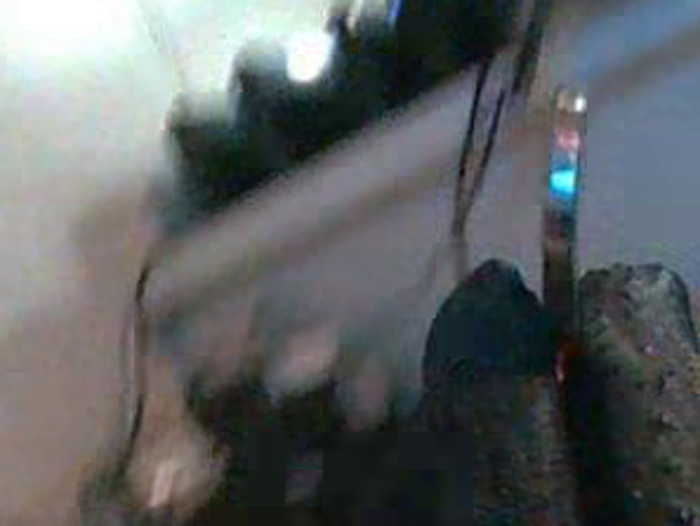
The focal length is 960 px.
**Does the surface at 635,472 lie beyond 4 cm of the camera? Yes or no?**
Yes

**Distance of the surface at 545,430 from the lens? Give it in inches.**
~2.7 in

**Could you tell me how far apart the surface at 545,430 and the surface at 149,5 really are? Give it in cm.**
~92.5 cm

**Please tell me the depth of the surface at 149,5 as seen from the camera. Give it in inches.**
~36.8 in

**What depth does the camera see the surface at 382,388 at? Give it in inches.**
~23.8 in

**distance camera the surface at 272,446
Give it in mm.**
~572 mm

